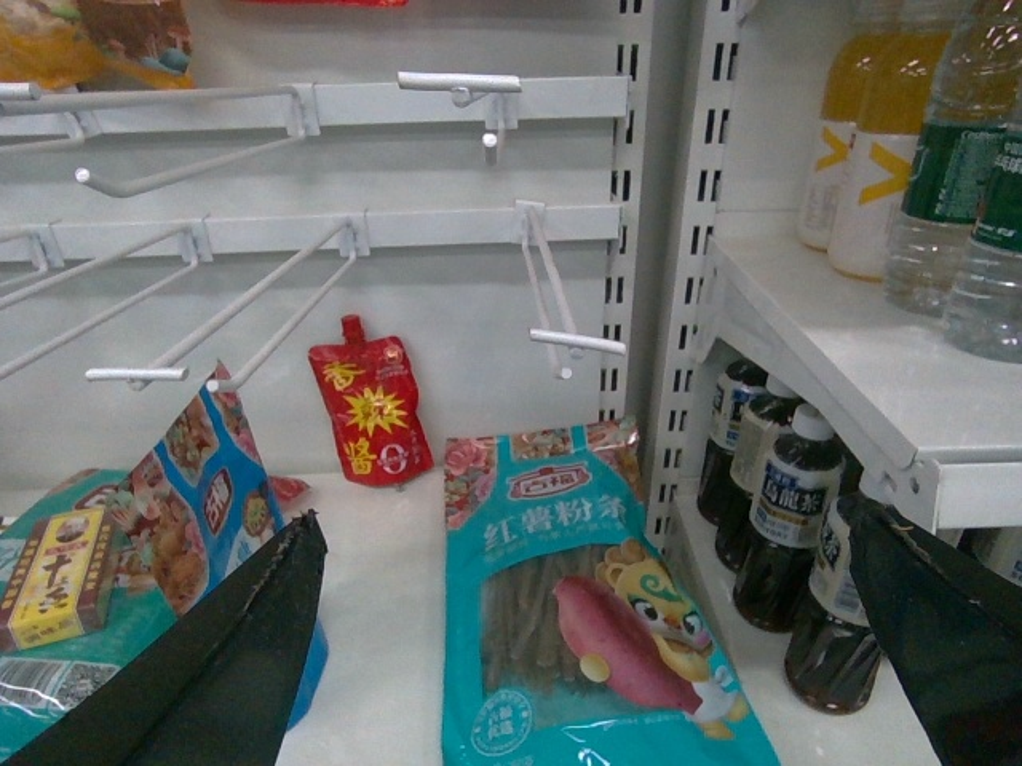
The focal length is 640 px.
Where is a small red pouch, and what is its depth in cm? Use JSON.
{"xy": [374, 420], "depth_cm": 63.1}
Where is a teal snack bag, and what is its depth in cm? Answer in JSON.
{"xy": [590, 639], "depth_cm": 43.3}
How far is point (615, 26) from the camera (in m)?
0.499
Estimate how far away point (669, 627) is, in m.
0.448
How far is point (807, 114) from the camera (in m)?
0.530
